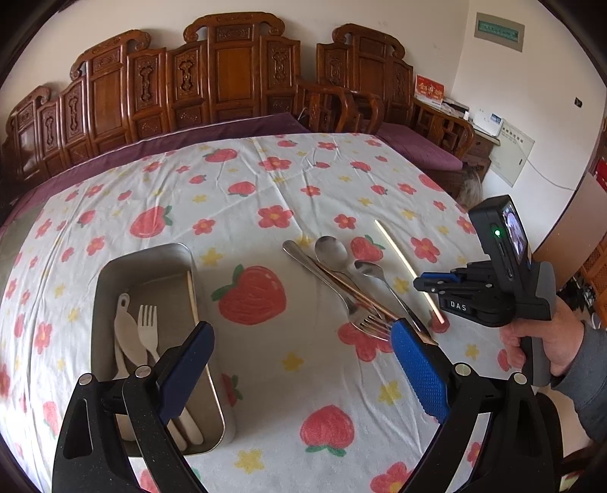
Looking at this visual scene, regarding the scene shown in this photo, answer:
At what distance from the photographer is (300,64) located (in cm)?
93.8

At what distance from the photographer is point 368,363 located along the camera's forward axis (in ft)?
0.716

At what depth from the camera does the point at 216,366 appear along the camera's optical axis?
18.9cm

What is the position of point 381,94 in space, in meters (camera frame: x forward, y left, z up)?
(1.150, -0.494, 1.031)

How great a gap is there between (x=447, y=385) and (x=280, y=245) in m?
0.274

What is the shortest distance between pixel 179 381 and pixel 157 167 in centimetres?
54.4

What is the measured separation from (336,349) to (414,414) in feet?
0.373

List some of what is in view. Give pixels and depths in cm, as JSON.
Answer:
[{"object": "metal tray", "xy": [152, 262], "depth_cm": 23.3}, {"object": "white fork", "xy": [148, 326], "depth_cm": 20.1}, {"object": "metal fork", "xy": [334, 292], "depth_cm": 27.4}]

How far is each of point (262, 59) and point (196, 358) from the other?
132.8cm

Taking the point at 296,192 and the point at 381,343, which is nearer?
the point at 381,343

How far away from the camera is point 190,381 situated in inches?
3.16

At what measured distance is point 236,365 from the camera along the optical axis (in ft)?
0.674

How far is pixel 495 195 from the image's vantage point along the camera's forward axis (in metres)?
1.291

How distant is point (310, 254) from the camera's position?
309mm

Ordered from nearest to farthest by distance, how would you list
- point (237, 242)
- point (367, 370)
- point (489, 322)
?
point (489, 322), point (367, 370), point (237, 242)

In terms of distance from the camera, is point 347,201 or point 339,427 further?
point 347,201

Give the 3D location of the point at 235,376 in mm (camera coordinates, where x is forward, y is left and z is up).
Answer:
(198, 65, -114)

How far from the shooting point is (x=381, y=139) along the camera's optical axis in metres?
0.889
